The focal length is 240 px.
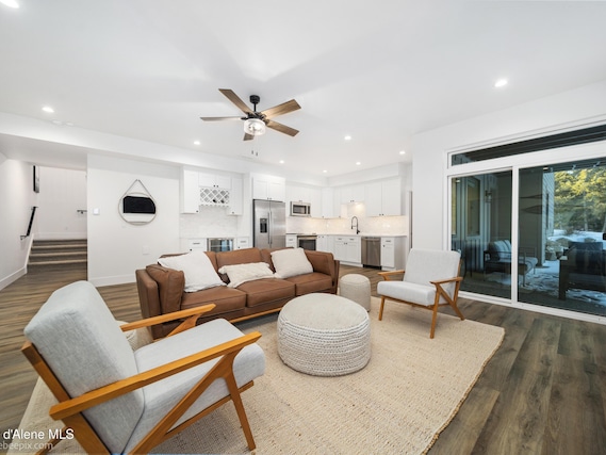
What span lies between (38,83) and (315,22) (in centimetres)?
317

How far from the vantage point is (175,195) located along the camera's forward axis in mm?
5356

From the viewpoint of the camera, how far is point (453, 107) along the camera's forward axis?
320cm

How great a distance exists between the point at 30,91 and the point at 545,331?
21.0 ft

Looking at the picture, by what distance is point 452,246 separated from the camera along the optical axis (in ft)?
12.7

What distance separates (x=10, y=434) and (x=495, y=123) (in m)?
5.38

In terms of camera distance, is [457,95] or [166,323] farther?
[457,95]

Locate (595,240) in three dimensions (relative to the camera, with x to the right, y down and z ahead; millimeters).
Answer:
(3438, 147, 2794)

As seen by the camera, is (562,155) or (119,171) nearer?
(562,155)

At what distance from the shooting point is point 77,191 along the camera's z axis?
8.05 m

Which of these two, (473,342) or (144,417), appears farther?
(473,342)

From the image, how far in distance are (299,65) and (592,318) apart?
4.29 meters

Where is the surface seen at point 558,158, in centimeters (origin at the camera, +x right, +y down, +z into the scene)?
(316, -86, 294)

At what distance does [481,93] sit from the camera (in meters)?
2.86

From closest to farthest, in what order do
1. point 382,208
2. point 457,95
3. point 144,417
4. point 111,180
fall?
point 144,417 → point 457,95 → point 111,180 → point 382,208

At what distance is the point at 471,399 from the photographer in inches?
62.0

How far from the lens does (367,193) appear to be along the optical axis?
265 inches

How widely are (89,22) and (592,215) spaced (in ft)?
17.7

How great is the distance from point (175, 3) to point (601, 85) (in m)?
4.29

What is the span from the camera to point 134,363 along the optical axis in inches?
47.9

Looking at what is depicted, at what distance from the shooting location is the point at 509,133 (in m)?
3.20

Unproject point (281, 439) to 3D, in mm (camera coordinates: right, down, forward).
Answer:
(-113, 1128, 1281)

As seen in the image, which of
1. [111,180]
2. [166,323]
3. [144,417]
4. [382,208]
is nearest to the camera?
[144,417]
